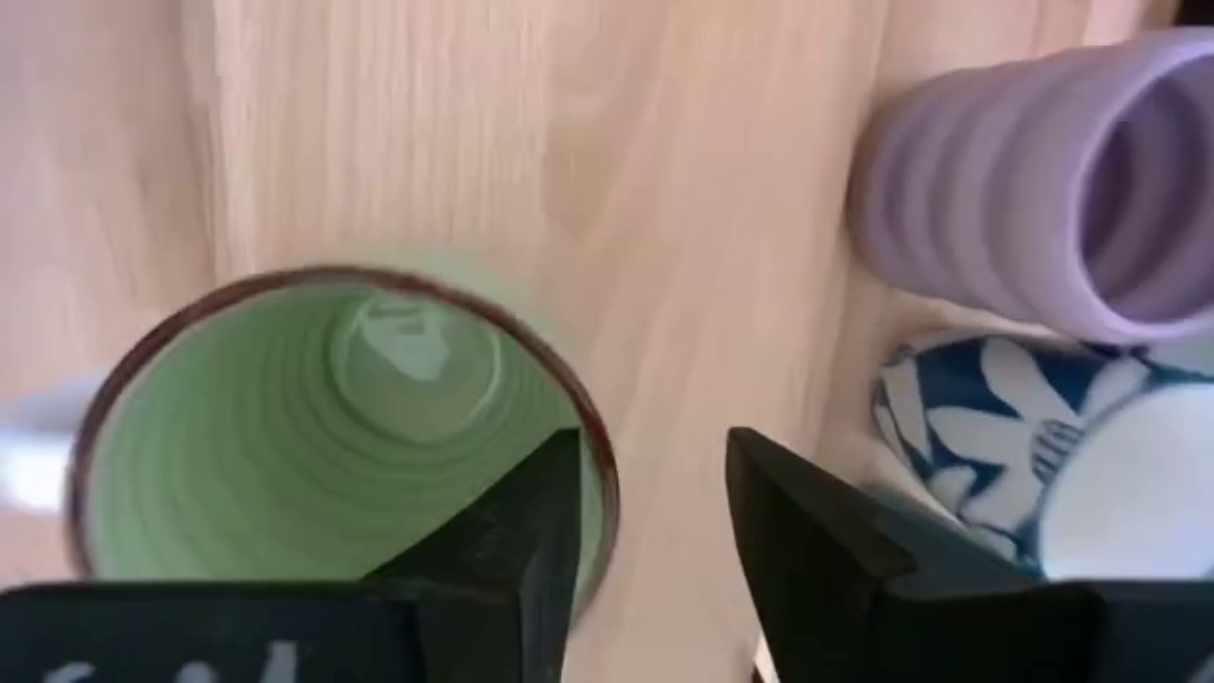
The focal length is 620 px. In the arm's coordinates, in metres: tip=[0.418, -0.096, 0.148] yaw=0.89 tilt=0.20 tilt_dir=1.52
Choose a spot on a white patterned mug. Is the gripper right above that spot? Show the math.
White patterned mug: pixel (1048, 429)
Spot straight below the gripper: (577, 318)
Gap right in the image: about 0.147 m
Gap up in the image: about -0.030 m
Image right, in the arm's axes = (cos(yaw), sin(yaw)) = (cos(0.89), sin(0.89)) = (0.629, 0.777)
Image up, in the arm's axes = (-sin(yaw), cos(yaw)) = (-0.777, 0.629)
Move = gap right * image right + gap up * image up = 0.147 * (0.629, 0.777) + (-0.030) * (-0.777, 0.629) = (0.116, 0.095) m
New position = tip + move = (0.418, -0.096) + (0.116, 0.095) = (0.534, -0.001) m
Distance to move = sqrt(0.116^2 + 0.095^2) = 0.150 m
Lined up (within 0.02 m)? 0.150 >= 0.02, so no
